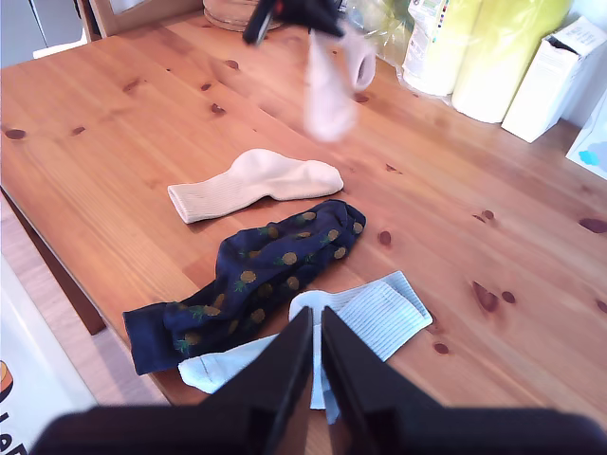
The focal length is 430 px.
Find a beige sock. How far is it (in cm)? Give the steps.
Pixel: (260, 172)
Opposite edges: (170, 196), (326, 164)
Span in pixels = sqrt((326 - 170)**2 + (196 - 164)**2) = 159 px
True span ~ 20.5 cm
Distance = focal length * true span / span in pixels = 430 * 20.5 / 159 = 55.4 cm
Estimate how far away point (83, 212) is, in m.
0.52
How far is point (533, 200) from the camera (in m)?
0.59
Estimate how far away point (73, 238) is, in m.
0.50
